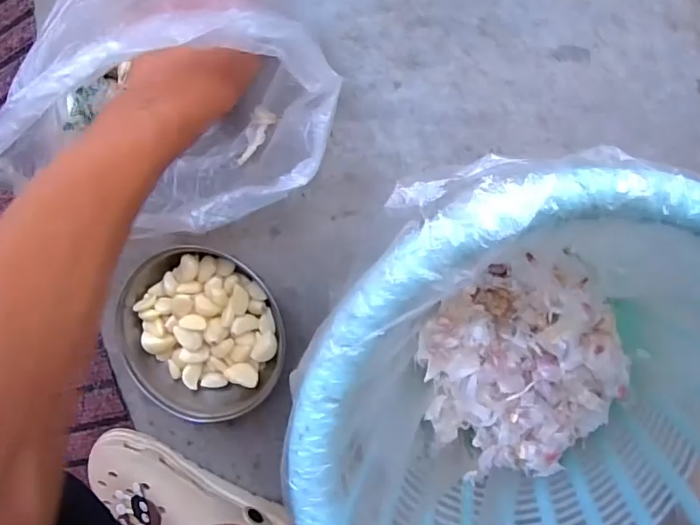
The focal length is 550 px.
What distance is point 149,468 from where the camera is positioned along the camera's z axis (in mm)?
434

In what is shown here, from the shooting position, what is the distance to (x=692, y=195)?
16.0cm

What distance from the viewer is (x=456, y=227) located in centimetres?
17.0

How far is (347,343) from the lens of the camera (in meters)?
0.19

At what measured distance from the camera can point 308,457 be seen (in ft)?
0.64

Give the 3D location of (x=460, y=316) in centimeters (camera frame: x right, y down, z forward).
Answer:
(6.4, 3.1, 31.4)

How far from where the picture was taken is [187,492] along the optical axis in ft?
1.40

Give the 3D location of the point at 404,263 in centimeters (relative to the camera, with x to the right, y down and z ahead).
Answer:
(1.7, 0.0, 17.5)

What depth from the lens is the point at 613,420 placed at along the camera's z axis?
1.149 feet

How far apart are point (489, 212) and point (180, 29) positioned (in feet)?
0.59

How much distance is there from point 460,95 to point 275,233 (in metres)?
0.18

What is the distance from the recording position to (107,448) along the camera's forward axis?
45.2cm

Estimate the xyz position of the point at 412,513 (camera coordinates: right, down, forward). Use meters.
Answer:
(0.033, 0.138, 0.279)

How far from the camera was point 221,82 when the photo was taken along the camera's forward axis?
0.31 m

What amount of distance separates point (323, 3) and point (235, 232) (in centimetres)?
19.4
